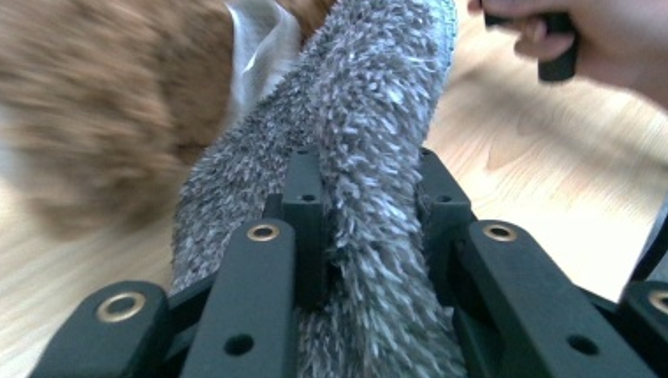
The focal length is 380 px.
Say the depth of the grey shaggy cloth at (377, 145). ~87 mm.
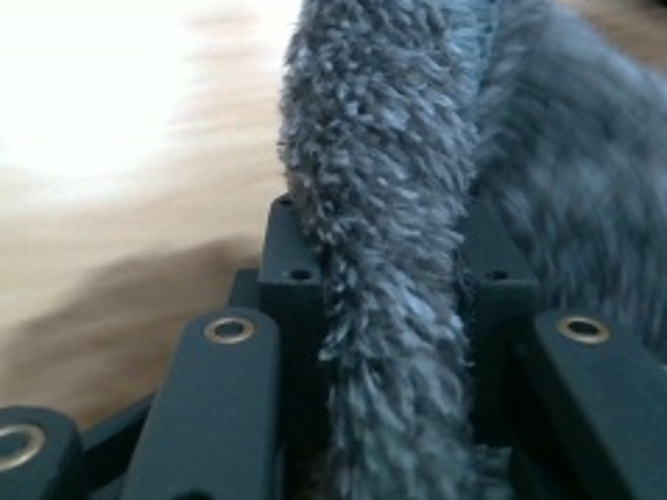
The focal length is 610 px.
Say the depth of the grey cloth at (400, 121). ~89 mm.
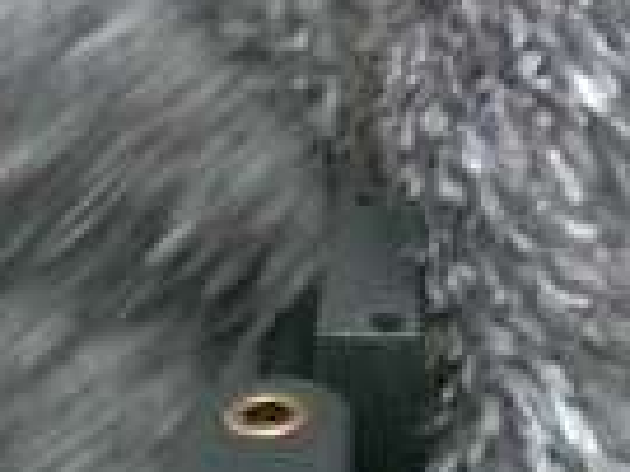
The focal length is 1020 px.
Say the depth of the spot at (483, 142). ~82 mm.
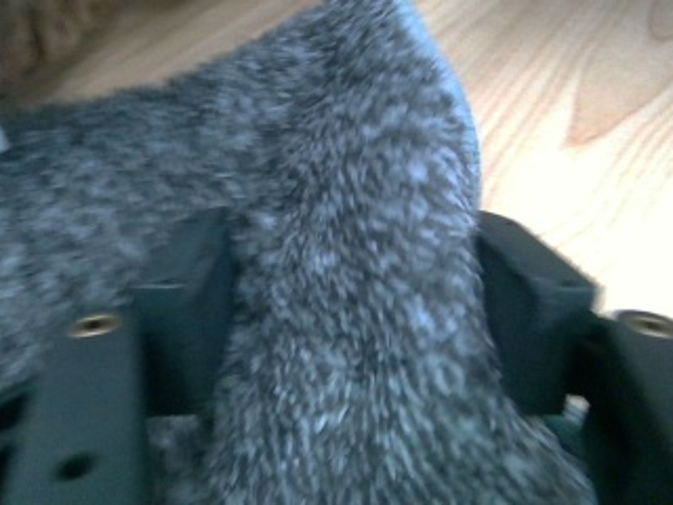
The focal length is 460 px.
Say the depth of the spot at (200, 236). ~88 mm.
